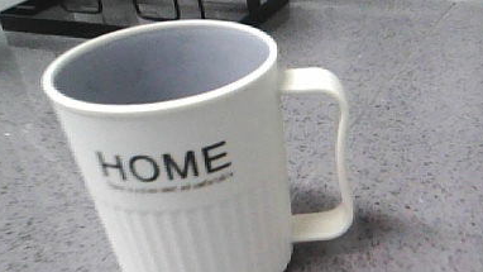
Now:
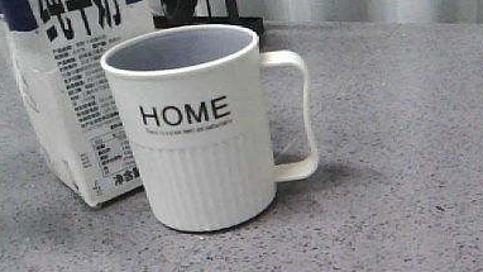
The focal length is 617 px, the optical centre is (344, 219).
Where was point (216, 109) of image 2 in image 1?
[210, 160]
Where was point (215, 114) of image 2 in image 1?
[208, 167]
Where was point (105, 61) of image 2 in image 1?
[50, 81]
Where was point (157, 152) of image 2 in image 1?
[124, 213]
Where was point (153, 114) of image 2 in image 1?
[117, 164]
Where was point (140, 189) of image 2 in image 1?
hidden
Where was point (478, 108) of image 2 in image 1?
out of view
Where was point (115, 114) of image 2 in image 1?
hidden
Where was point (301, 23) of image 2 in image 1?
out of view
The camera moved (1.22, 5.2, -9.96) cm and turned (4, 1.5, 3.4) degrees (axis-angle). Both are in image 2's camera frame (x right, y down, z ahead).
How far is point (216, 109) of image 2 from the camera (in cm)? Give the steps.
Same point in image 1: (210, 160)
Lens distortion: small
Corrected for the turn = (210, 160) rotated by (-4, -1.5, -3.4) degrees = (192, 212)
Shift in y = 212 - 109 = 103 px
Pixels from centre = 212 - 219 = -7 px
Depth = (focal length × move down - pixels from centre × move ahead) / shift = (617 × 5.2 - (-7) × (-9.96)) / 103 = (3208.4 - 69.72) / 103 = 3138.68 / 103 = 30.5 cm
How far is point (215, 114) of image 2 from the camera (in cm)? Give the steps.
Same point in image 1: (208, 167)
Lens distortion: small
Corrected for the turn = (208, 167) rotated by (-4, -1.5, -3.4) degrees = (190, 219)
Shift in y = 219 - 114 = 105 px
Pixels from centre = 219 - 219 = 0 px
Depth = (focal length × move down - pixels from centre × move ahead) / shift = (617 × 5.2 - 0 × (-9.96)) / 105 = (3208.4 - 0) / 105 = 3208.4 / 105 = 30.6 cm
